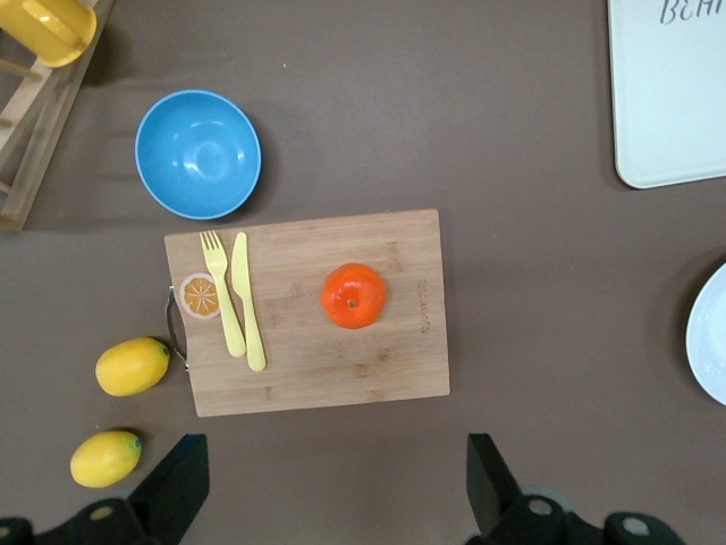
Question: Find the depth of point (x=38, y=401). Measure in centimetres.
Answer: 57.6 centimetres

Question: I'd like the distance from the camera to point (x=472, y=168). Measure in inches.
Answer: 20.7 inches

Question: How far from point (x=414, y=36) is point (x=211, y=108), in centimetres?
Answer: 24.3 centimetres

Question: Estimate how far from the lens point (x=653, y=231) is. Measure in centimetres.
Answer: 54.0 centimetres

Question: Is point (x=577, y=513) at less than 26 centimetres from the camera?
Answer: nope

